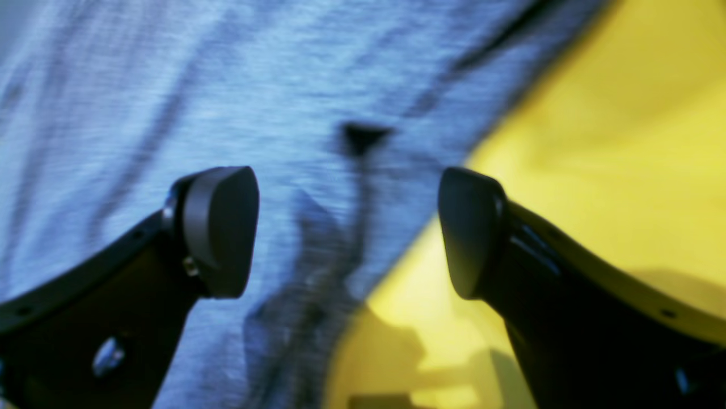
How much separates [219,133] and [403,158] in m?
0.127

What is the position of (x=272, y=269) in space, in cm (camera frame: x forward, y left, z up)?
(15.7, 4.6, -3.3)

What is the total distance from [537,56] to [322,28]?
0.362ft

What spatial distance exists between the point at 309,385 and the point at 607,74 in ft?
0.576

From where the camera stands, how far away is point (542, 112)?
12.2 centimetres

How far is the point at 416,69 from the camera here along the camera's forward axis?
14.3 centimetres

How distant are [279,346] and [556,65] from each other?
0.558ft

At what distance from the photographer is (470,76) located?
0.133m

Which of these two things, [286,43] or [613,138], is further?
[286,43]

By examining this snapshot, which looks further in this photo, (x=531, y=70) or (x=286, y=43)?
(x=286, y=43)

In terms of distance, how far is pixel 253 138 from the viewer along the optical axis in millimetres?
183

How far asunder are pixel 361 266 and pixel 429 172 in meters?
0.051

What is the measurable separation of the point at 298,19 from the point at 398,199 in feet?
0.410

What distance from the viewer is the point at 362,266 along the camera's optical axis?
5.50 inches

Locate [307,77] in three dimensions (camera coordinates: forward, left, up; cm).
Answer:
(17.2, 3.1, 7.0)

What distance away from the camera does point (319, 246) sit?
0.148 m

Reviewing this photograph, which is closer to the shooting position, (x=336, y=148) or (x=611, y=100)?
(x=611, y=100)

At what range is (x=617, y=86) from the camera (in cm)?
11.3

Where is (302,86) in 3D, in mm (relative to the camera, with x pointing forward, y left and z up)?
(173, 34, 66)

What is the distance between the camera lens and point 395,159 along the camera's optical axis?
0.465 feet

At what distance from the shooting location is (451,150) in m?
0.133
